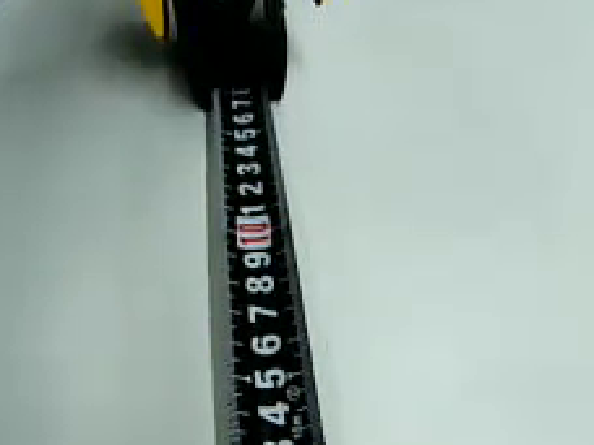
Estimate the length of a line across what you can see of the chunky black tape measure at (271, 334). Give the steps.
Actual span ≈ 2.4 cm
Edge pixels: (220, 340), (306, 330)
Span in pixels = √((306 − 220)² + (340 − 330)²) = 87 px
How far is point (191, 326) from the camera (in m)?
0.167
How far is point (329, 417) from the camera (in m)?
0.149
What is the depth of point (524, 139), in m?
0.216
